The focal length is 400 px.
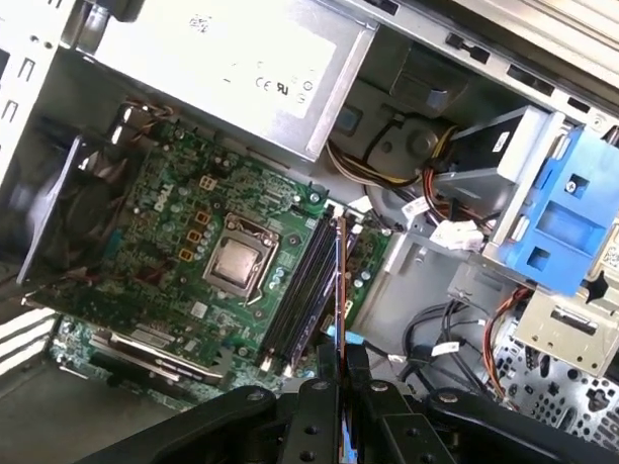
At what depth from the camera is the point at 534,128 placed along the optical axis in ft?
0.713

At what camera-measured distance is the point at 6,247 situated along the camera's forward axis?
220mm

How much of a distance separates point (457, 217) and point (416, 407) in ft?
0.889

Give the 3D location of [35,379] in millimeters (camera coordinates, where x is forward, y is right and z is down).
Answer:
(341, -237, 128)

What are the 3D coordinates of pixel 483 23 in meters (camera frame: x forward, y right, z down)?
(0.197, 0.086, -0.103)

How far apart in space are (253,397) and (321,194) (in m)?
0.267

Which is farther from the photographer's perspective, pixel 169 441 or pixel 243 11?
pixel 243 11

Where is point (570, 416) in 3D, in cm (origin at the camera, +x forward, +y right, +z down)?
(28.1, 18.7, 13.2)

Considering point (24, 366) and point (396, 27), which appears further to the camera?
point (24, 366)

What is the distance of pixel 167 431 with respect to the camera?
0.089m

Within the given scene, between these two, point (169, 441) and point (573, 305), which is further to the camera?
point (573, 305)

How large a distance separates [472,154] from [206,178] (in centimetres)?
21.4

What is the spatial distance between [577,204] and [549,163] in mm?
26

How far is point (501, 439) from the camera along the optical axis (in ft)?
0.296

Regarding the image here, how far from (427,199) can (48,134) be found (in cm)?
26.9

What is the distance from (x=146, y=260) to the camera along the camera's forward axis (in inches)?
14.26

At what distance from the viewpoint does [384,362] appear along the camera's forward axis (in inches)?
15.31

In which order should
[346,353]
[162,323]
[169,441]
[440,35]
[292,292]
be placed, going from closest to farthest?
[169,441]
[346,353]
[440,35]
[162,323]
[292,292]

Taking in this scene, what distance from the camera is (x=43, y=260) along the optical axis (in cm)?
23.2

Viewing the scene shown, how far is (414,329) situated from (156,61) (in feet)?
1.045

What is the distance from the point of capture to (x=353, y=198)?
0.371 metres

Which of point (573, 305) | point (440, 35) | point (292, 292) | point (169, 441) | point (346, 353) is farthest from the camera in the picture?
point (292, 292)

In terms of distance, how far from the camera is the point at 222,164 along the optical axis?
355 mm
